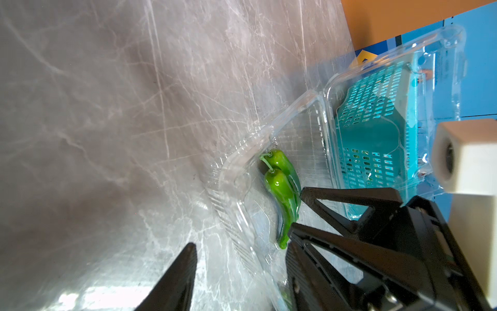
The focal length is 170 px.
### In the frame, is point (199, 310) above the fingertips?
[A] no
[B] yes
A

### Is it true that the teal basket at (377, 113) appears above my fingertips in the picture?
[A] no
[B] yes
B

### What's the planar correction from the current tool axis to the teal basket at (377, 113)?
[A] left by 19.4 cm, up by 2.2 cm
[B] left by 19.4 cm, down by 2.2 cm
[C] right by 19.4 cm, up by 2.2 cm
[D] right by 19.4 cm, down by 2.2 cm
C

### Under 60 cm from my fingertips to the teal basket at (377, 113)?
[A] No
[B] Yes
B

